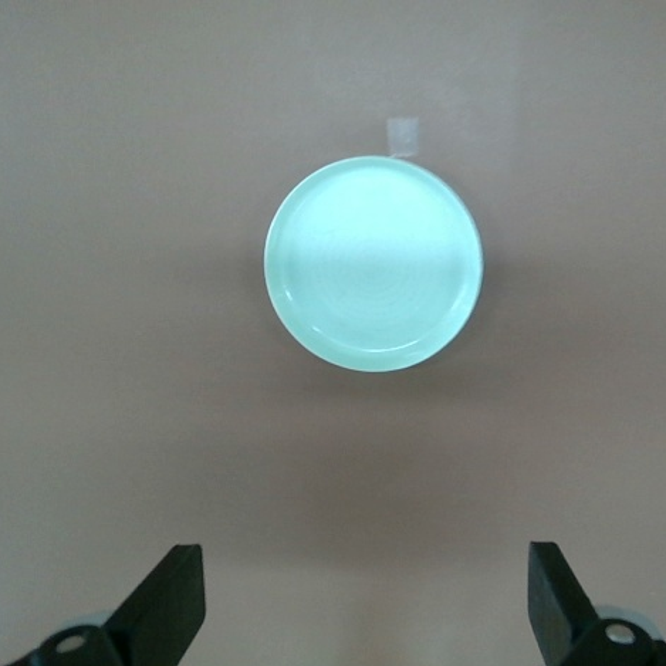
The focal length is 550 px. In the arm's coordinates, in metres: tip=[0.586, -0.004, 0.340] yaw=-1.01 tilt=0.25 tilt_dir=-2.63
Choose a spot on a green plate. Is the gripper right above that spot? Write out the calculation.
Green plate: pixel (375, 264)
Spot straight below the gripper: (392, 289)
Offset right in the picture ~ -0.013 m
Offset up in the picture ~ 0.022 m
Picture right, in the arm's axes = (cos(yaw), sin(yaw)) = (cos(-1.01), sin(-1.01)) = (0.532, -0.847)
Picture up, in the arm's axes = (-sin(yaw), cos(yaw)) = (0.847, 0.532)
Move = offset right * picture right + offset up * picture up = -0.013 * (0.532, -0.847) + 0.022 * (0.847, 0.532) = (0.012, 0.023) m
New position = tip + move = (0.586, -0.004) + (0.012, 0.023) = (0.598, 0.019) m
Length of the move = sqrt(0.012**2 + 0.023**2) = 0.026 m
Lined up (within 0.02 m)? 0.026 >= 0.02, so no
